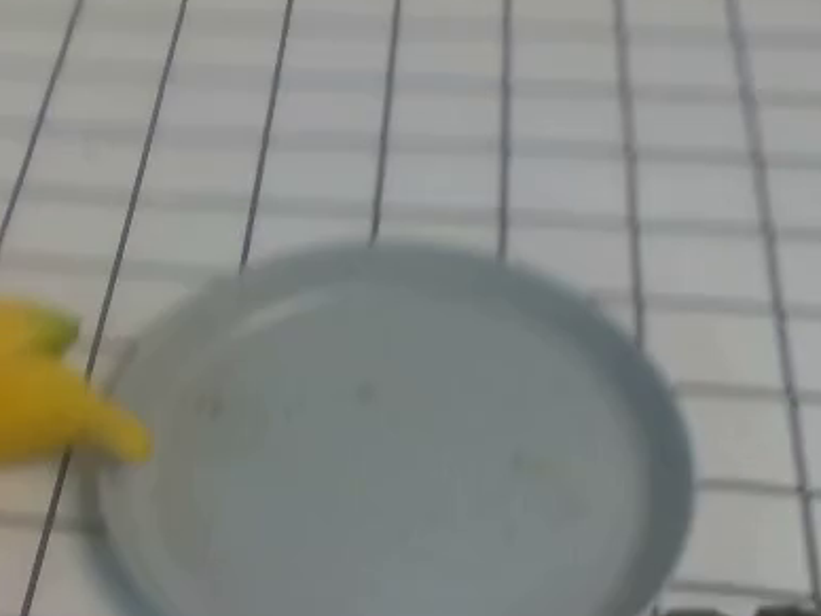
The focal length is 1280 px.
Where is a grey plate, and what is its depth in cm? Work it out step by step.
Pixel: (413, 496)
Edge pixels: (100, 477), (690, 477)
Span in pixels = 690 - 100 = 590 px
Real span ≈ 18.7 cm
Depth = focal length · real span / span in pixels = 1280 · 18.7 / 590 = 40.6 cm
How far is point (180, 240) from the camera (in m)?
0.499
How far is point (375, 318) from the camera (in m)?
0.462
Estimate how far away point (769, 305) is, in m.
0.461
